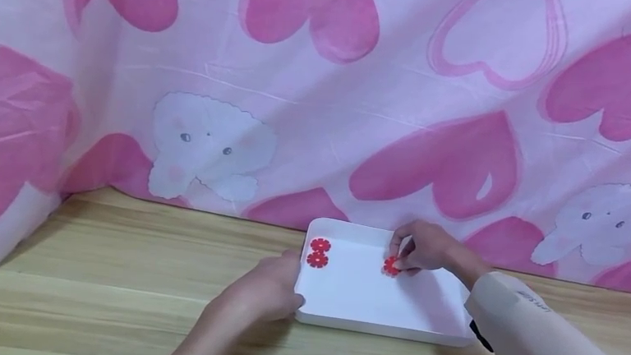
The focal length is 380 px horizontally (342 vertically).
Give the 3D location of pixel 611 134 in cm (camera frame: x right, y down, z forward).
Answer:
(39.9, -6.7, 46.0)

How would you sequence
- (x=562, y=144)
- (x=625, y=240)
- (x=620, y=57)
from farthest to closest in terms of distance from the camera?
(x=625, y=240)
(x=562, y=144)
(x=620, y=57)

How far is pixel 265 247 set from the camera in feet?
1.945

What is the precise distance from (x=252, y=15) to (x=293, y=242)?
35.0 centimetres

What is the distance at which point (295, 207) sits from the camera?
602 millimetres

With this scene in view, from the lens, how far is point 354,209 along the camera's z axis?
58.7cm

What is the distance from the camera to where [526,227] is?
0.579 m

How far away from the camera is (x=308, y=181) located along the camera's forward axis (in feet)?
1.852

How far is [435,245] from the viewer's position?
46.7 centimetres

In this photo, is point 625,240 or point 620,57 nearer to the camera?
point 620,57

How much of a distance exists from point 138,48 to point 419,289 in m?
0.505

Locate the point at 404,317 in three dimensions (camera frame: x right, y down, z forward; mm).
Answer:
(119, 210, 494)

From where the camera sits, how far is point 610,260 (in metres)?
0.575

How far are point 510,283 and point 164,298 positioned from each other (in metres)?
0.403

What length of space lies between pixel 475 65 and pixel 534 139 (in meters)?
0.152

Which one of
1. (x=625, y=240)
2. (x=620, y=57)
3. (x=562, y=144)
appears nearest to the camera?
(x=620, y=57)

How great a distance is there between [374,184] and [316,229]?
0.468 ft

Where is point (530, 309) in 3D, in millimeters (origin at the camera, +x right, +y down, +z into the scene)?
(212, 145, 341)

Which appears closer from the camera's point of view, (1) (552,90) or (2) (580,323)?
(1) (552,90)

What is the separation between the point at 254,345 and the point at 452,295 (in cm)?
29.5

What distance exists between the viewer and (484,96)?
1.448ft

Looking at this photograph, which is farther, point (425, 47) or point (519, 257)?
point (519, 257)

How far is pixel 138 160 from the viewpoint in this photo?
1.953 feet
